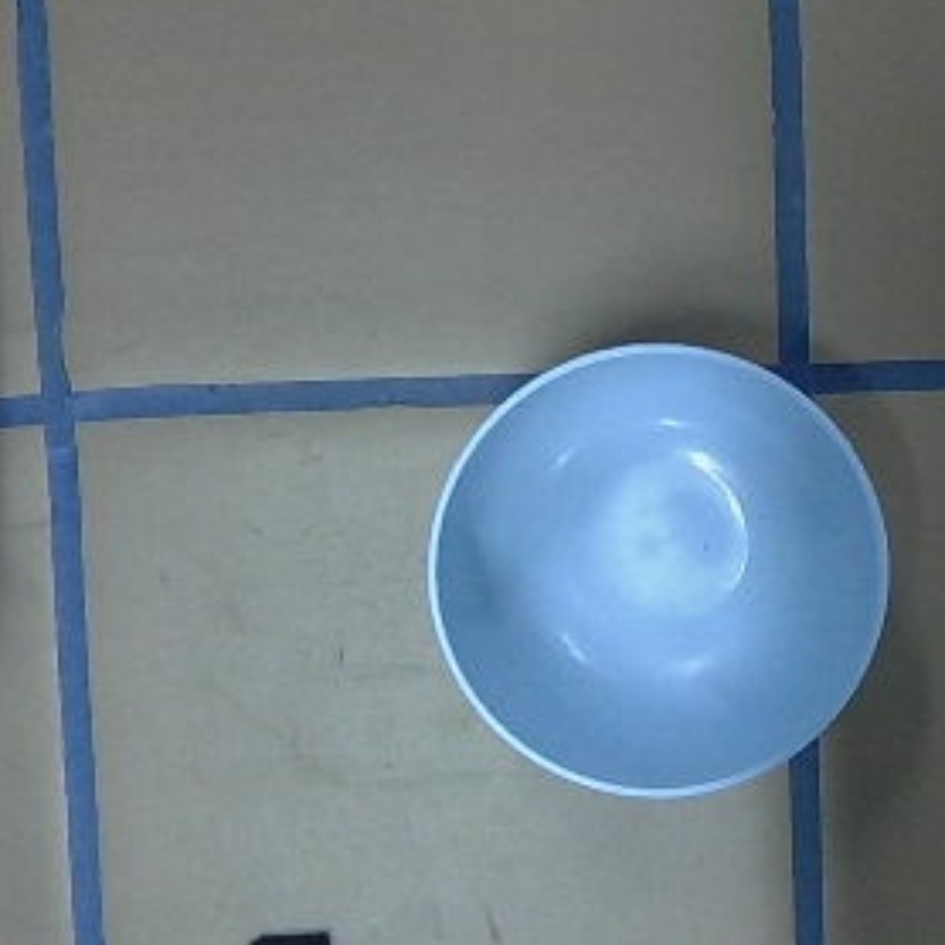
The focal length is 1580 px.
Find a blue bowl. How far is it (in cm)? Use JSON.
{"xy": [657, 555], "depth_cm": 51.8}
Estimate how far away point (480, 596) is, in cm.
49.5
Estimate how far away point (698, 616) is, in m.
0.518
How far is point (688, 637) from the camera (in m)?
0.518
